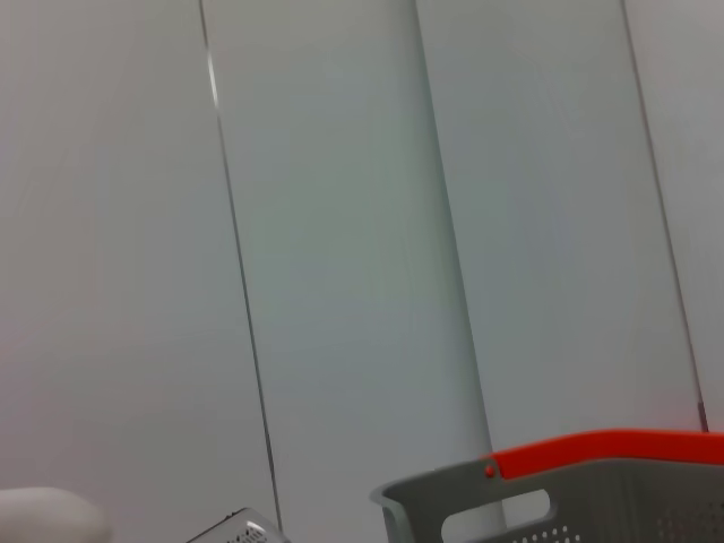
> What is the depth value of pixel column 365, row 227 (centimeters)? Tell me briefly.
91.4 cm from the camera.
> Give the depth of pixel column 649, row 450 relative to the camera. I need it in centimeters. Tell me briefly.
About 58.9 cm from the camera.
> Looking at this photo, what's the depth of pixel column 408, row 445 (centimeters)? Tell me briefly.
Pixel column 408, row 445 sits about 91.8 cm away.
> Guess how far pixel column 304, row 514 is from the lens. I need it in centimeters. Tell me briefly.
Maybe 88.1 cm.
> what is distance of pixel column 205, row 122 to the camera
I need it in centimeters. Tell me briefly.
Close to 86.9 cm.
